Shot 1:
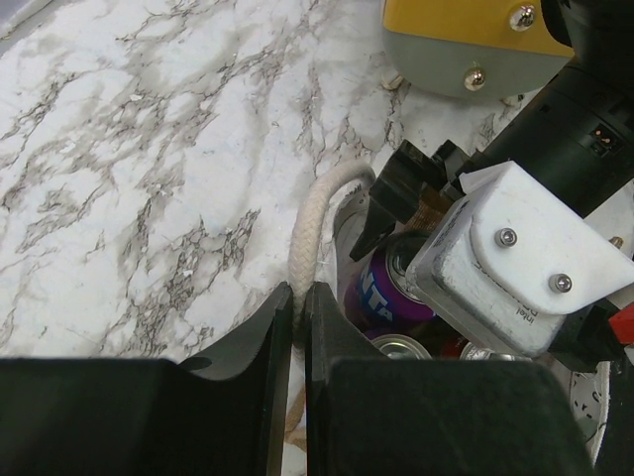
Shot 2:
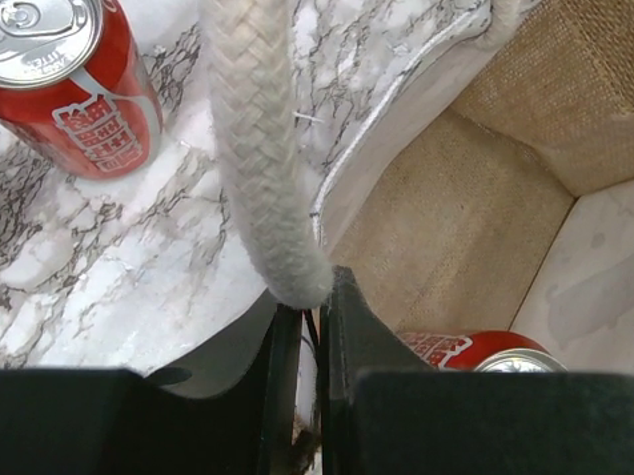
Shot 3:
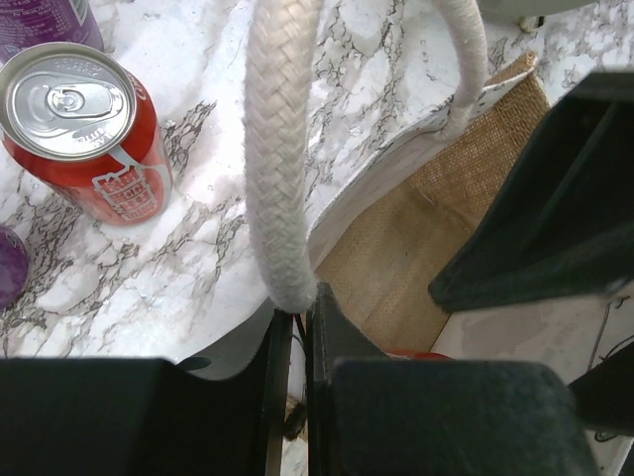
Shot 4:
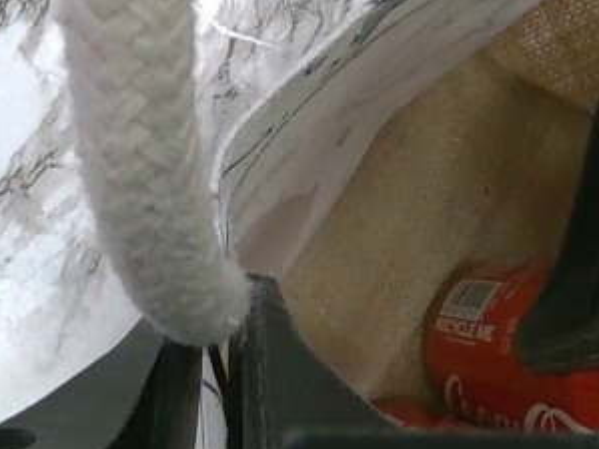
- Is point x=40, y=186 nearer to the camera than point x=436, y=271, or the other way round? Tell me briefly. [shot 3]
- point x=40, y=186
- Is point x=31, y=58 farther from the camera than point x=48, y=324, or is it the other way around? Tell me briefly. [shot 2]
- Point x=48, y=324, I'd say.
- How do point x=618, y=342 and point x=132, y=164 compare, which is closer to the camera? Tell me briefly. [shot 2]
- point x=618, y=342
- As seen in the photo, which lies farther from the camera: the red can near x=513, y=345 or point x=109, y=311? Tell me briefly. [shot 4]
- Point x=109, y=311, by depth.
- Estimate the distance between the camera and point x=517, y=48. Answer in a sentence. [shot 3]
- I'd estimate 15.6 inches.
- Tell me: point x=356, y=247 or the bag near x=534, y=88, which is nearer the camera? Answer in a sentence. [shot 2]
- The bag near x=534, y=88 is nearer the lens.
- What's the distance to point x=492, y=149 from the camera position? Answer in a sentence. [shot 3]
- It's roughly 8.9 inches from the lens.
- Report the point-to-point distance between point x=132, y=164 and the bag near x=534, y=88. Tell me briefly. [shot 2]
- 8.1 inches or so.
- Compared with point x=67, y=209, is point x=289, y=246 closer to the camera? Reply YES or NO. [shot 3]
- YES
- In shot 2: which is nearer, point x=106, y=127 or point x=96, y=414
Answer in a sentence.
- Point x=96, y=414 is closer to the camera.
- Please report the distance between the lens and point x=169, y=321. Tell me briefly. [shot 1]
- 13.6 inches or so.
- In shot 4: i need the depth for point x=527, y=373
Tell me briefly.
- Maybe 8.8 inches.
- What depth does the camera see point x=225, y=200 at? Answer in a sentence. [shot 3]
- It's roughly 11.4 inches from the lens.
